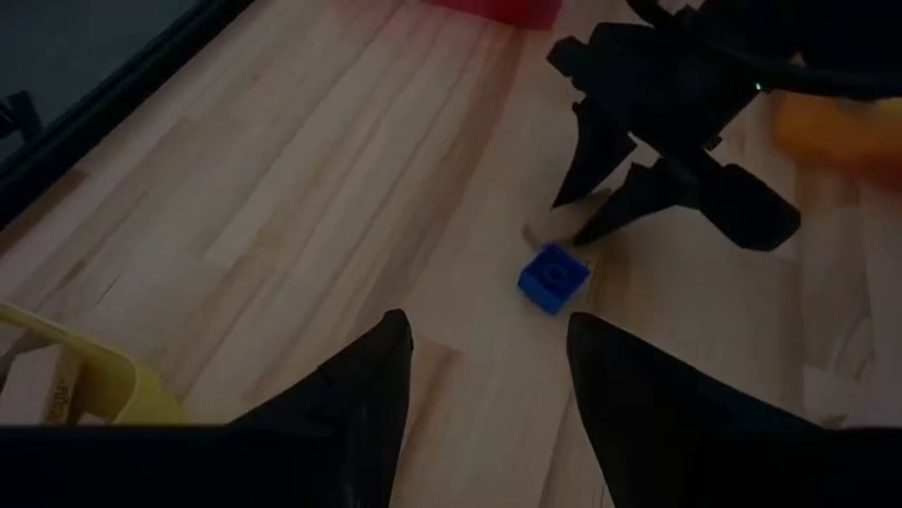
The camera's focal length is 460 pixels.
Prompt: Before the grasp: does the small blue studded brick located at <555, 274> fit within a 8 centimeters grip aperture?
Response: yes

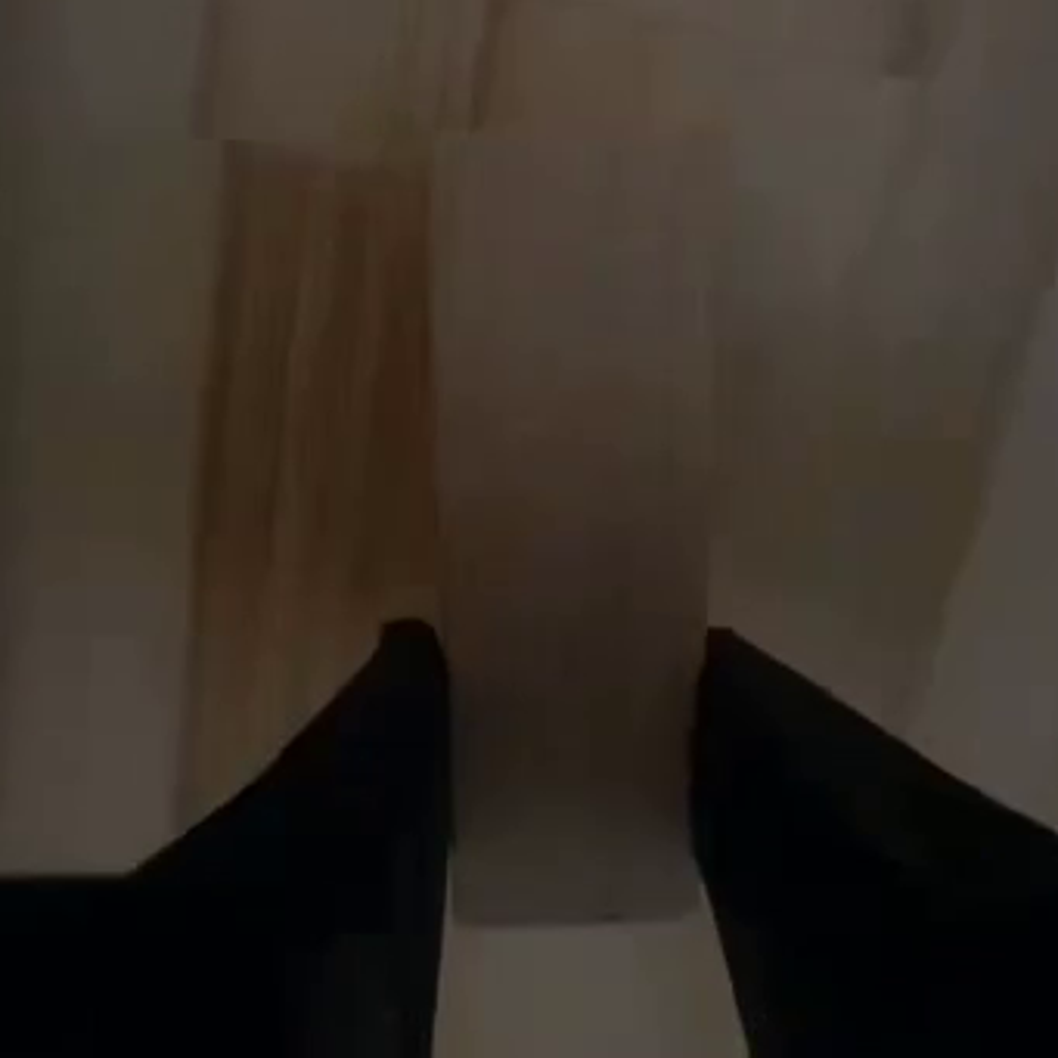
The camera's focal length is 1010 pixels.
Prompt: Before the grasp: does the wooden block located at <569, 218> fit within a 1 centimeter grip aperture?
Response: no

